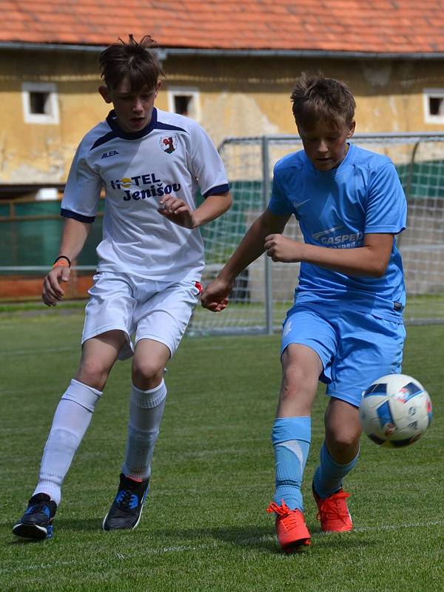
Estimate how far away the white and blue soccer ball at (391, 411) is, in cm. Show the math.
Endpoints: (396, 373), (396, 448)
Actual size ≈ 26.5 cm
Size in pixels = 448 - 373 = 75 px
Focal length ≈ 2260 px
Distance from the camera = focal length · actual size / size in pixels = 2260 · 26.5 / 75 = 798.5 cm
